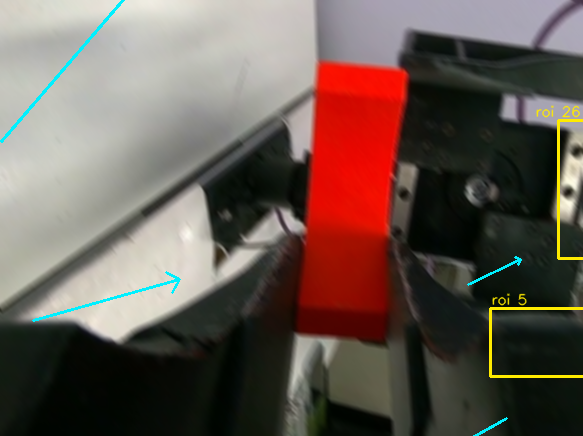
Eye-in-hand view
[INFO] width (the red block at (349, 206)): 2.5 cm
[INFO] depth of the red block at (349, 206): 14.6 cm
